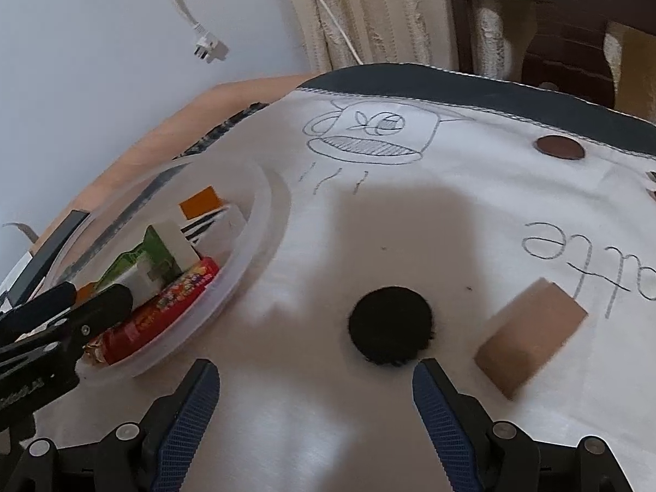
Rotate the picture 90 degrees clockwise. Does the black disc end up above or below the tan block at (529,336)? -> Above.
If the photo were rotated 90 degrees counterclockwise, would the tan block at (529,336) appear below or above the black disc? -> Above.
